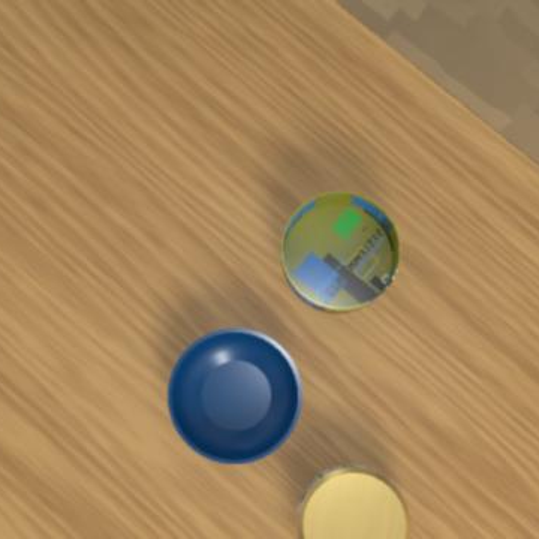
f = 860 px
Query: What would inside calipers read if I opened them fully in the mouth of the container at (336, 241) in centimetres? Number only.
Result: 9.0
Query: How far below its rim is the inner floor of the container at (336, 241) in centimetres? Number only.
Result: 3.8
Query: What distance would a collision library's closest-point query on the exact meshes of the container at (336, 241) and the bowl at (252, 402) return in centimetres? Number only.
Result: 4.0
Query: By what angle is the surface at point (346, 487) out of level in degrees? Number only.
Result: 0
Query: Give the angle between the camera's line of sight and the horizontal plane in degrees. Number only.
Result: 82
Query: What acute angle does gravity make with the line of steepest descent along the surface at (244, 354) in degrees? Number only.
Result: 61
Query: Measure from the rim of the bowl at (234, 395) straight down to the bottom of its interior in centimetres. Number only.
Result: 2.6
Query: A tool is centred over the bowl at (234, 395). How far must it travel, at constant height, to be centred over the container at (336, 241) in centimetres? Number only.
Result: 13.8
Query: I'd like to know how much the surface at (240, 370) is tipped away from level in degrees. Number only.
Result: 0
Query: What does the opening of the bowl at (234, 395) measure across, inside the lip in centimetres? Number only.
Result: 9.7
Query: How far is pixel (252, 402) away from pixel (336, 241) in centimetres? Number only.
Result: 14.7
